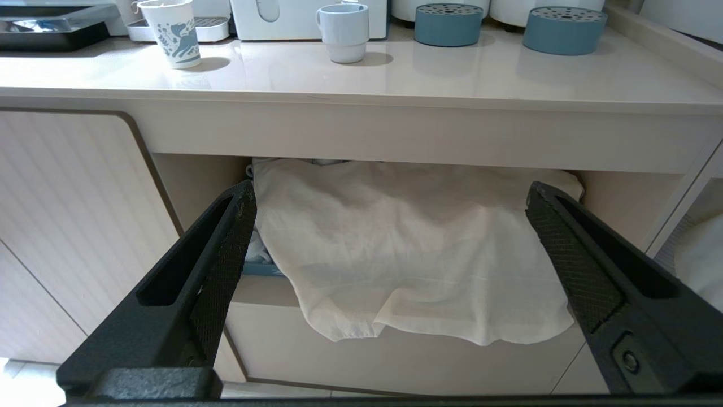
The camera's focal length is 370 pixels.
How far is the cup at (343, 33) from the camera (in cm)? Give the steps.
Physical size ≈ 7.2 cm
Edges: (321, 33), (369, 33)
Size in the image = 369 - 321 = 48 px
Depth = focal length × physical size / size in the image = 370 × 7.2 / 48 = 55.5 cm
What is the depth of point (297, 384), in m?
1.033
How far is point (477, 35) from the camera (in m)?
0.650
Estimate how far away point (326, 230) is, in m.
0.793
